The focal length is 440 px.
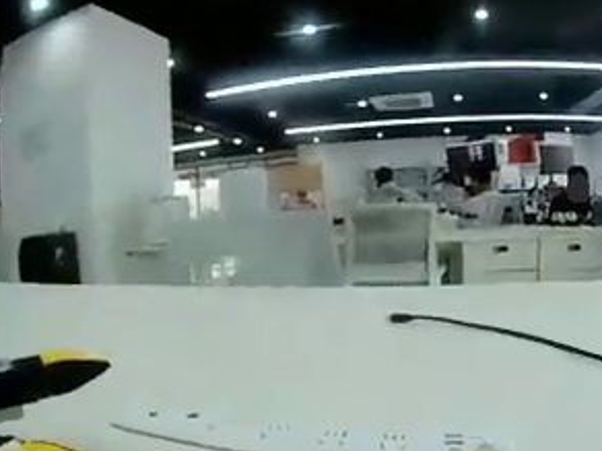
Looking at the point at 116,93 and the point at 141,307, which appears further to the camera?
the point at 116,93

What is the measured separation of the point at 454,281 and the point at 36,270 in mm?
2378

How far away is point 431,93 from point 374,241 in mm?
3842

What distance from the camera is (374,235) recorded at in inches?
83.02

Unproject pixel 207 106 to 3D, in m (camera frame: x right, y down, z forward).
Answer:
(-1.146, -1.513, 5.251)

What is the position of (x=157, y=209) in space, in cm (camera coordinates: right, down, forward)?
(-86.5, -10.5, 255.0)

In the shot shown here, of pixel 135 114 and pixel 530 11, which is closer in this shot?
pixel 135 114

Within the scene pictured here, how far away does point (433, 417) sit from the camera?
0.303 meters

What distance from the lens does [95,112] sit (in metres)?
2.588

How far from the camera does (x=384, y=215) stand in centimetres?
207.0

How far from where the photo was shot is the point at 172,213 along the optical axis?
2.549 meters

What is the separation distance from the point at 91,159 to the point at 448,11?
3496 mm

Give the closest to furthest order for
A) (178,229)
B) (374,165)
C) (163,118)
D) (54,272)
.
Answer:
(178,229) < (54,272) < (163,118) < (374,165)

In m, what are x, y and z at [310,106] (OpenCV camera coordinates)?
(0.134, -1.452, 5.181)

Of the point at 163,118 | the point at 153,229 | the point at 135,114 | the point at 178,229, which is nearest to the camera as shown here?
the point at 178,229

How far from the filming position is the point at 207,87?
539.1cm

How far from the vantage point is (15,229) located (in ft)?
8.925

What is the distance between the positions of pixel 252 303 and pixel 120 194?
2388 millimetres

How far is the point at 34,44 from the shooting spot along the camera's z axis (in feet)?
8.585

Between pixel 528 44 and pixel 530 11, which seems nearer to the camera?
pixel 530 11

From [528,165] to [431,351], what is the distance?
6.031m

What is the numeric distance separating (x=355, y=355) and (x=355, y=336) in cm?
7.3

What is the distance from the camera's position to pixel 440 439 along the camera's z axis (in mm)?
269
